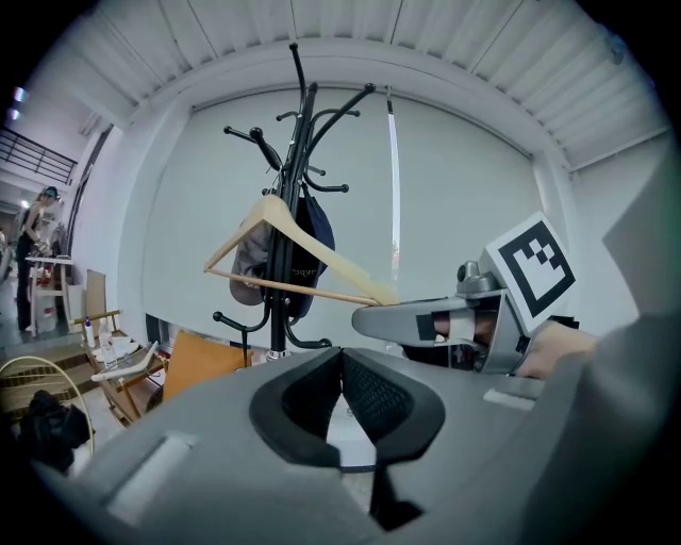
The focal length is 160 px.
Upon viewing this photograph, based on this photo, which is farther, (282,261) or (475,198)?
(475,198)

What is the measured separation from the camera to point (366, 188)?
0.791 m

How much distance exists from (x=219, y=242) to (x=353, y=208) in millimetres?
740

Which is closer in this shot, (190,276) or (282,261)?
(282,261)

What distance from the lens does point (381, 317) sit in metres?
0.133

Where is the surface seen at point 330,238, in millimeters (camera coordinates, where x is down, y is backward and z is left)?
(-69, -353, 21)

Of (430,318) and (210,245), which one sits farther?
(210,245)

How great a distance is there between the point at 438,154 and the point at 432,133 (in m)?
0.204

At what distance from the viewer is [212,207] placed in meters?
0.756

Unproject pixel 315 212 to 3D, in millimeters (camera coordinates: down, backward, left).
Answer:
(-125, -334, 53)

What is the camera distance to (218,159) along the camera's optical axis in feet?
2.541

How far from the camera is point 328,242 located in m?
0.344

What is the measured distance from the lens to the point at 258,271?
0.327m

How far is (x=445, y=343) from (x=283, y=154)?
107.4 centimetres

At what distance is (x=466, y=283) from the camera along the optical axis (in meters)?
0.119

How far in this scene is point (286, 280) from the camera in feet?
0.979

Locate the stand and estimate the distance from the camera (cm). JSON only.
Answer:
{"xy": [280, 256], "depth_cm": 30.1}

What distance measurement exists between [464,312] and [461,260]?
3.079 ft
